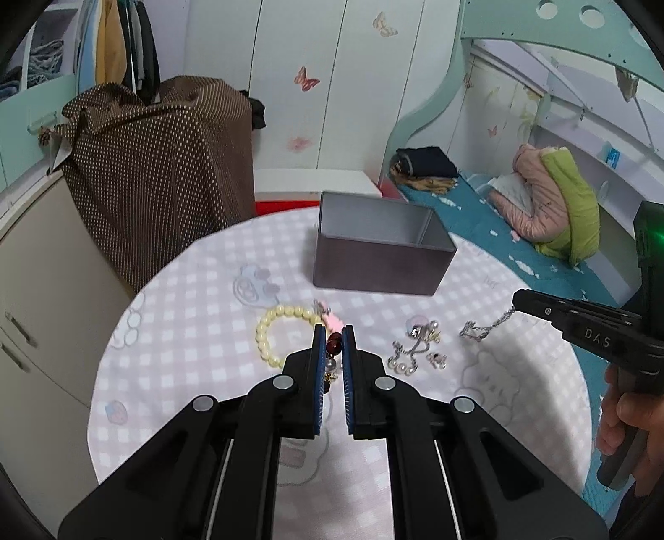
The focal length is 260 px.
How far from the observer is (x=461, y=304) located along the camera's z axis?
0.28 metres

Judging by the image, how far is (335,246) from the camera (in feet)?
0.78

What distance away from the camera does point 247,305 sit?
0.24 metres

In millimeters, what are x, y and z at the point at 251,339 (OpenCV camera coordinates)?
(-72, 62, 217)

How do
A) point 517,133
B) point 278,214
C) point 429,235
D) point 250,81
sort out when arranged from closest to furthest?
point 429,235
point 278,214
point 250,81
point 517,133

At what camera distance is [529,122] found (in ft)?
4.04

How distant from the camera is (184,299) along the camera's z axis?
0.775 ft

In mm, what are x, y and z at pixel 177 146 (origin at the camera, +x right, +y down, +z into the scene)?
(-346, -274, 455)

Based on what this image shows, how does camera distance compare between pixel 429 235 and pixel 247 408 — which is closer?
pixel 247 408

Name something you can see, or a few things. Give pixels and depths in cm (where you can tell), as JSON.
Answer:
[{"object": "open grey box", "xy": [381, 249], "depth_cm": 23.8}, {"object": "pale yellow bead bracelet", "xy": [276, 333]}, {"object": "brown dotted cover", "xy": [157, 165], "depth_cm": 47.5}, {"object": "silver chain bracelet", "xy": [484, 332]}, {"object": "pink charm", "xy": [333, 321], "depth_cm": 23.6}, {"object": "pink checked cloth", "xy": [186, 333], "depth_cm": 20.8}]

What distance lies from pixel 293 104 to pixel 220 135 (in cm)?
68.8

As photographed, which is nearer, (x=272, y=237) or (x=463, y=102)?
(x=272, y=237)

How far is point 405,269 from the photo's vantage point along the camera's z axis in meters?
0.26

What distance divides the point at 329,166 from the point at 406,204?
116.2cm

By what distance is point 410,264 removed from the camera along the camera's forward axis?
251mm

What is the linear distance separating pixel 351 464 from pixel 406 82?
150.1 cm

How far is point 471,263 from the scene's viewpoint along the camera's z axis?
1.125ft

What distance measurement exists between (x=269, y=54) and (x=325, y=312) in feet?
4.11
